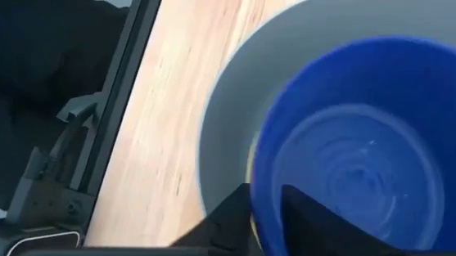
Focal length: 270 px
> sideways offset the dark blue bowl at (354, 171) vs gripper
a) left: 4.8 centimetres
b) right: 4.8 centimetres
b) right: 4.8 centimetres
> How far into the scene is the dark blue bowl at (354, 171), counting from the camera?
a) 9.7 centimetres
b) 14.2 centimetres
b) 14.2 centimetres
